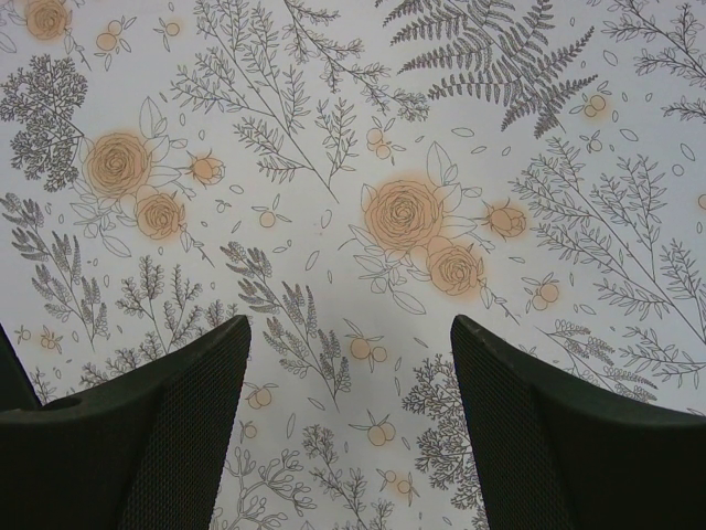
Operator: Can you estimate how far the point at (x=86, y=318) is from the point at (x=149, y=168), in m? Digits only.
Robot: 0.095
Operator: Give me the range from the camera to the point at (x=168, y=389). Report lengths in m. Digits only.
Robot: 0.086
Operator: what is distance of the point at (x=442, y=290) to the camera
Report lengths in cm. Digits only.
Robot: 23.7
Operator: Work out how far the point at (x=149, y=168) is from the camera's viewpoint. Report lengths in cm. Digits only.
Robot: 25.4
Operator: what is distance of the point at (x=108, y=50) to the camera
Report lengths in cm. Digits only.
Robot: 26.1
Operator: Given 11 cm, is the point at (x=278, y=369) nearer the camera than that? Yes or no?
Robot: no
